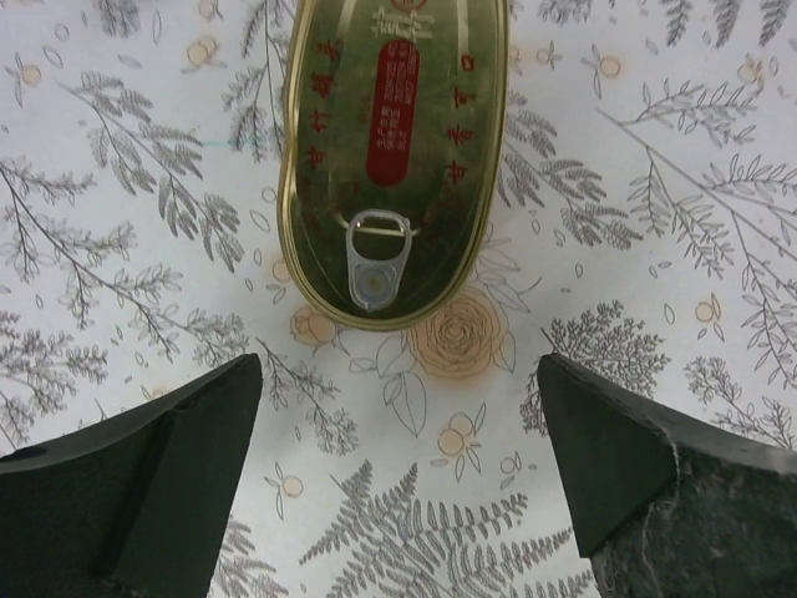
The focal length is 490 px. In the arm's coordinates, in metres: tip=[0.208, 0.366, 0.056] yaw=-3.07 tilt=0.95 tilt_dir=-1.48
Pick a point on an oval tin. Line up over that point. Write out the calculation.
Oval tin: at (396, 81)
Where the gripper would land: (407, 360)
Error right in the picture ≈ -0.001 m
Error up in the picture ≈ 0.093 m
Picture right, in the arm's axes = (cos(yaw), sin(yaw)) = (cos(-3.07), sin(-3.07)) = (-0.997, -0.072)
Picture up, in the arm's axes = (-sin(yaw), cos(yaw)) = (0.072, -0.997)
Move = error right × picture right + error up × picture up = -0.001 × (-0.997, -0.072) + 0.093 × (0.072, -0.997) = (0.008, -0.093) m
New position = tip + move = (0.208, 0.366) + (0.008, -0.093) = (0.216, 0.273) m
Length of the move = √(0.008² + (-0.093)²) = 0.093 m
Lined up before moving (within 0.02 m)? 0.093 ≥ 0.02, so no
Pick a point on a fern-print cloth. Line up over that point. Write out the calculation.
Fern-print cloth: at (638, 256)
Where the gripper would land: (407, 360)
Error right in the picture ≈ 0.093 m
Error up in the picture ≈ 0.041 m
Picture right, in the arm's axes = (cos(yaw), sin(yaw)) = (cos(-3.07), sin(-3.07)) = (-0.997, -0.072)
Picture up, in the arm's axes = (-sin(yaw), cos(yaw)) = (0.072, -0.997)
Move = error right × picture right + error up × picture up = 0.093 × (-0.997, -0.072) + 0.041 × (0.072, -0.997) = (-0.090, -0.048) m
New position = tip + move = (0.208, 0.366) + (-0.090, -0.048) = (0.118, 0.318) m
Length of the move = √((-0.090)² + (-0.048)²) = 0.102 m
Lined up before moving (within 0.02 m)? 0.102 ≥ 0.02, so no
